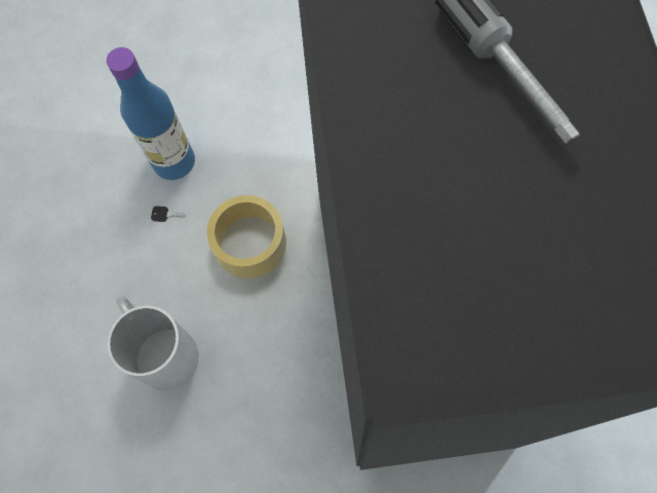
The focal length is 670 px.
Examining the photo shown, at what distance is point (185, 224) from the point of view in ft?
2.95

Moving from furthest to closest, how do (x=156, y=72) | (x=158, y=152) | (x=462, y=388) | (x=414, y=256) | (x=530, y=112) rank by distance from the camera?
(x=156, y=72) → (x=158, y=152) → (x=530, y=112) → (x=414, y=256) → (x=462, y=388)

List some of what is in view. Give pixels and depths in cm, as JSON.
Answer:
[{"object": "screwdriver", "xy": [492, 42], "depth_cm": 35.7}, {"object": "mug", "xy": [152, 346], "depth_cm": 83.8}, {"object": "bottle", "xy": [151, 118], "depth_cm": 78.5}]

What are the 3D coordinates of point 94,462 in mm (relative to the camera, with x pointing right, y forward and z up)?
(-276, 796, -255)

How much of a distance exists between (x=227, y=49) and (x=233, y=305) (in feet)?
1.28

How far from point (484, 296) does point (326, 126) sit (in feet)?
0.40

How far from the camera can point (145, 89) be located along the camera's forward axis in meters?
0.76

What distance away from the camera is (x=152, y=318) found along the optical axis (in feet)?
2.60

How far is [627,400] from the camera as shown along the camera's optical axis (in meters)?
0.34

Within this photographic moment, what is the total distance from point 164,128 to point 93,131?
0.20 meters

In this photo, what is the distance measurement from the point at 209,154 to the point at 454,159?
0.63 m

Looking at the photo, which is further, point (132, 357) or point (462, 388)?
point (132, 357)

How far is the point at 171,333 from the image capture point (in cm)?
84.3

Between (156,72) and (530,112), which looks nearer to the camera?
(530,112)

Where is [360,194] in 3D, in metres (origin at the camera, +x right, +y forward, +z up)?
(0.017, 0.350, 0.027)

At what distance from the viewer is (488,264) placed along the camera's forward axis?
334 millimetres

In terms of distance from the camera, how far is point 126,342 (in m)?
0.79

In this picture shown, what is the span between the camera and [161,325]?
82.3 cm
